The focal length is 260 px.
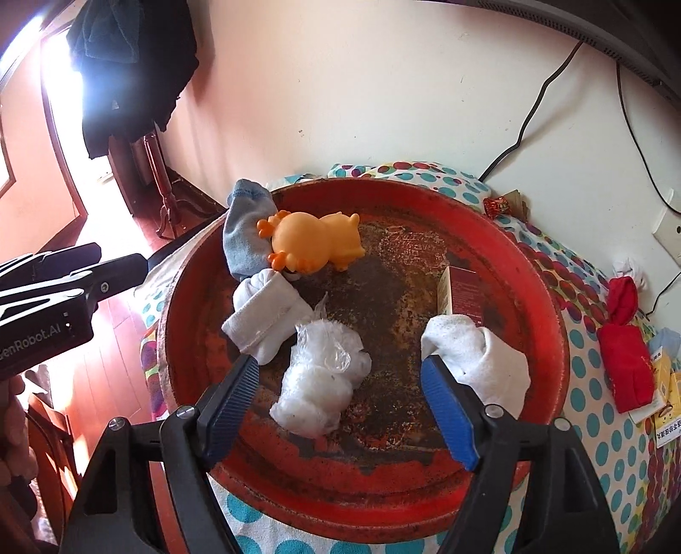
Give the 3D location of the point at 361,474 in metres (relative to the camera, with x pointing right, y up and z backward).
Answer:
(0.014, -0.112, -0.130)

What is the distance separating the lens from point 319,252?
0.195m

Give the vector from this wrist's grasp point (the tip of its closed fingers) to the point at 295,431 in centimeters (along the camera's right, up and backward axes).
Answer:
(-2.5, -4.0, 0.4)

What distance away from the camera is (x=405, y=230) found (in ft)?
0.931

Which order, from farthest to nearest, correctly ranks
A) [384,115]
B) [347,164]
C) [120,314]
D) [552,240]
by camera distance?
[120,314] > [347,164] > [384,115] > [552,240]

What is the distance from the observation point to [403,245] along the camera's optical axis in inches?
10.49

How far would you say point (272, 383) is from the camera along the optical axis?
170 mm

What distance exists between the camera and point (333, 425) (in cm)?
13.8

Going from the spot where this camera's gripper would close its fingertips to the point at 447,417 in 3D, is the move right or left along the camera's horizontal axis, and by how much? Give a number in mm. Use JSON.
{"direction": "right", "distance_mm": 38}

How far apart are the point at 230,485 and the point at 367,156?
54.8cm

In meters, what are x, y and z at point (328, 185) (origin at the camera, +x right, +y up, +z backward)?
(-0.012, 0.119, -0.283)

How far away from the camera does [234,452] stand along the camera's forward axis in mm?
129

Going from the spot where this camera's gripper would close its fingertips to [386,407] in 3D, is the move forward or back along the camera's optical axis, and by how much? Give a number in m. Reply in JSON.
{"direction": "forward", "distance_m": 0.031}

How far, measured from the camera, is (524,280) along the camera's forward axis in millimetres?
211

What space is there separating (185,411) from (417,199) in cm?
29.5

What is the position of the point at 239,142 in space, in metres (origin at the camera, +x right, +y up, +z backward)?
(-0.358, 0.527, -0.782)

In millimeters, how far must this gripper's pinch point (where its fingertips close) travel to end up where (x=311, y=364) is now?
22

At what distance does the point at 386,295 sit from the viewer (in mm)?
223

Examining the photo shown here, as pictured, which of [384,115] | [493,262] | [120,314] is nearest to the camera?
[493,262]

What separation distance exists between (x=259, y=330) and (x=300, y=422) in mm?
63

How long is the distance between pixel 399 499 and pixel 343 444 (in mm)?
52

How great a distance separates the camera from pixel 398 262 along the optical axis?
0.250m

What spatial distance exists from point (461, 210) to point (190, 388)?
304 mm

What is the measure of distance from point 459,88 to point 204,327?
453mm

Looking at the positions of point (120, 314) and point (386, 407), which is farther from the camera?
point (120, 314)

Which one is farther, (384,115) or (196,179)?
(196,179)

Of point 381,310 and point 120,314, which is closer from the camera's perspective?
point 381,310
